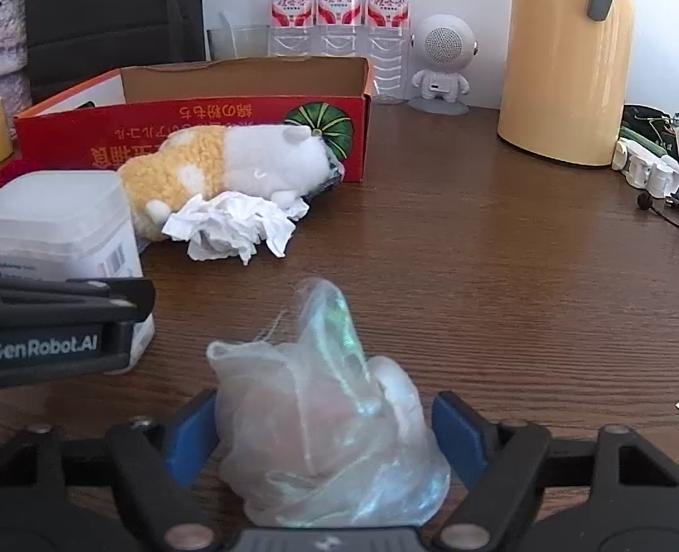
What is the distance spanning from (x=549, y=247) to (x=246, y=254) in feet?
0.658

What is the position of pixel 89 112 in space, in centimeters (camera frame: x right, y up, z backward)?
(-21.0, 14.0, -34.1)

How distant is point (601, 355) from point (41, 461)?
0.775 feet

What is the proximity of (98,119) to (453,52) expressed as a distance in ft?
1.401

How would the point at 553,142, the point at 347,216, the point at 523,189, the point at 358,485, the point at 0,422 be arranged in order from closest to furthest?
1. the point at 358,485
2. the point at 0,422
3. the point at 347,216
4. the point at 523,189
5. the point at 553,142

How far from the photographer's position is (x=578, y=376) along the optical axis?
20.0cm

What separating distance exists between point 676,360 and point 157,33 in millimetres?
631

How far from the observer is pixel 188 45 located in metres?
0.571

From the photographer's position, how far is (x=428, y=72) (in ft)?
1.895

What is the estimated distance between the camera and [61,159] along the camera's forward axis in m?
0.369

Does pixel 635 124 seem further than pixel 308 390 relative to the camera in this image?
Yes

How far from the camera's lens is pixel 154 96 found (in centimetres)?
55.0

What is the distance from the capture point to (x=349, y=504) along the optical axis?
0.326 feet

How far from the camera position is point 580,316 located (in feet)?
0.780

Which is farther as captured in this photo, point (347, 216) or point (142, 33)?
point (142, 33)

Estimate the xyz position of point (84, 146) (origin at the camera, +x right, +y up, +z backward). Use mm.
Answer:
(-225, 116, -360)

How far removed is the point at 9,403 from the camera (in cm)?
17.4

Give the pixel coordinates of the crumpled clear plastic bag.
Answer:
(327,413)
